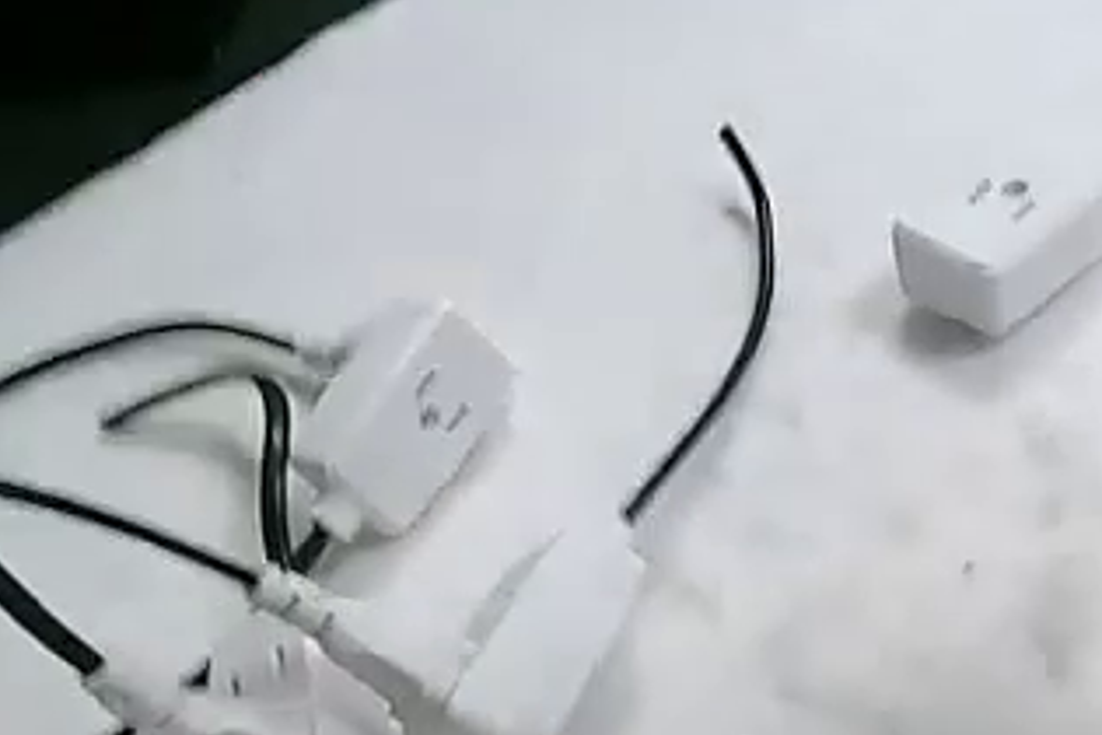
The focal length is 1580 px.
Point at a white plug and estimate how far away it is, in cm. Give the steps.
Location: (991, 250)
Edge pixels: (994, 177), (1056, 291)
Span in the image = sqrt((1056 - 994)^2 + (291 - 177)^2) = 130 px
Real span: about 2.7 cm
Distance = focal length * real span / span in the image = 1580 * 2.7 / 130 = 32.8 cm
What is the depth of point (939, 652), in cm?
28.6
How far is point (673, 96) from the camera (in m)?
0.422
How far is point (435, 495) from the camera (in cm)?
34.4
